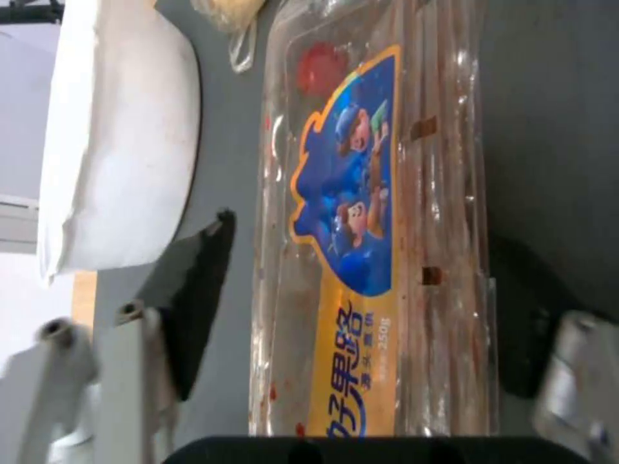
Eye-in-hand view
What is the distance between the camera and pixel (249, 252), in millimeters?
216 mm
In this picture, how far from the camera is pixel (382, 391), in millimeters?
106 mm
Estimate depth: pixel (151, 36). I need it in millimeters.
259 mm
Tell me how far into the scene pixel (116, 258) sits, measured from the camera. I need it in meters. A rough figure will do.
0.28 m
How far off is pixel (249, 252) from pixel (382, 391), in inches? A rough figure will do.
5 in
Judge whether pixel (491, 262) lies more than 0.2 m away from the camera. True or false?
false
